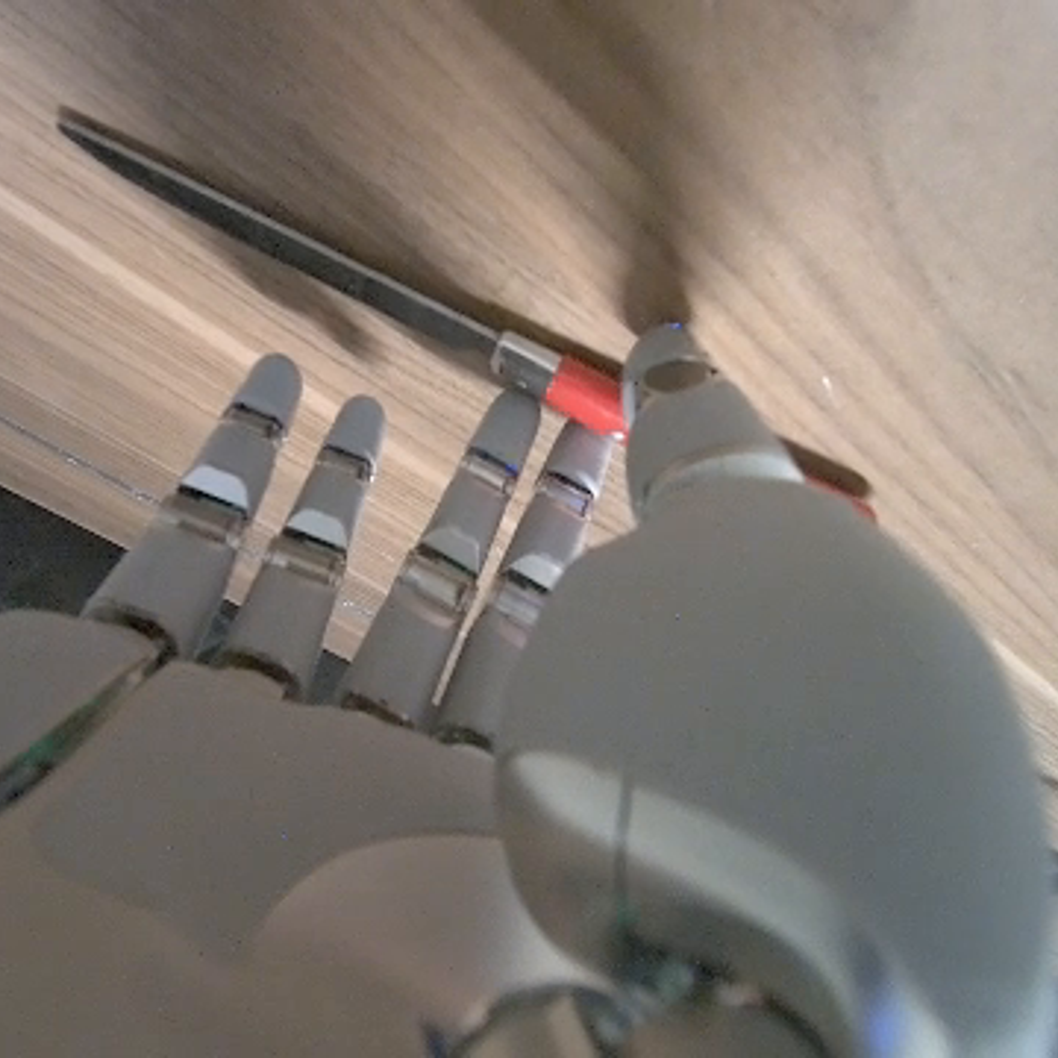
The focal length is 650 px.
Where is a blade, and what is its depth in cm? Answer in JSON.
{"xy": [451, 327], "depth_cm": 15.4}
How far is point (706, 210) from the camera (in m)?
0.11
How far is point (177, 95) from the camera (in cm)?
13.3
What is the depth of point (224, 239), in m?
0.17
